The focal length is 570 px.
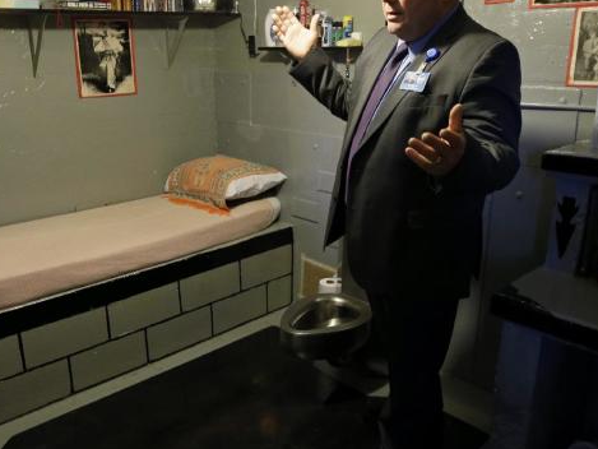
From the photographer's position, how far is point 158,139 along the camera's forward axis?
11.6 feet

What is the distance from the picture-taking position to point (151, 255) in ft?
8.99

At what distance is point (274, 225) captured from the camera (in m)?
3.41

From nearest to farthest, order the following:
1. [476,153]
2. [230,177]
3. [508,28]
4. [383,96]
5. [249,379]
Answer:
[476,153] → [383,96] → [508,28] → [249,379] → [230,177]

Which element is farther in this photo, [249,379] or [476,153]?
[249,379]

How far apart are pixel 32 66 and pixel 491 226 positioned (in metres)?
2.42

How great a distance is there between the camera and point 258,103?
3.47 m

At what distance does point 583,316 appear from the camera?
176 centimetres

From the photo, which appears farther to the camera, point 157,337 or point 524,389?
point 157,337

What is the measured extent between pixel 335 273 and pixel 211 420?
109cm

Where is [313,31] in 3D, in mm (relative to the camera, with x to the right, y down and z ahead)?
(44, -726, 2147)

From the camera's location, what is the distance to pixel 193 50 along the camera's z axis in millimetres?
3574

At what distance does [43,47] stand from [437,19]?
2153 millimetres

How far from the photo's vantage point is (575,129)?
86.4 inches

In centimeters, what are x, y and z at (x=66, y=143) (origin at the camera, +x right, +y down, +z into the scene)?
(-132, -46, 312)

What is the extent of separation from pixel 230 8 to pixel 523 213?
2079 millimetres

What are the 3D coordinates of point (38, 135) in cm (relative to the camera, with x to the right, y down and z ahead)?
(-143, -49, 300)

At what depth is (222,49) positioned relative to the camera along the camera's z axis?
143 inches

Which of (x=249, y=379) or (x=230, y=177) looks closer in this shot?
(x=249, y=379)

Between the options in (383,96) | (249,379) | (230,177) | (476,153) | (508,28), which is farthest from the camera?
(230,177)

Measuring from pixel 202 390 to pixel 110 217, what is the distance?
113 cm

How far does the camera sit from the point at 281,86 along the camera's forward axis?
331 cm

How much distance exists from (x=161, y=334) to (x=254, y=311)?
25.0 inches
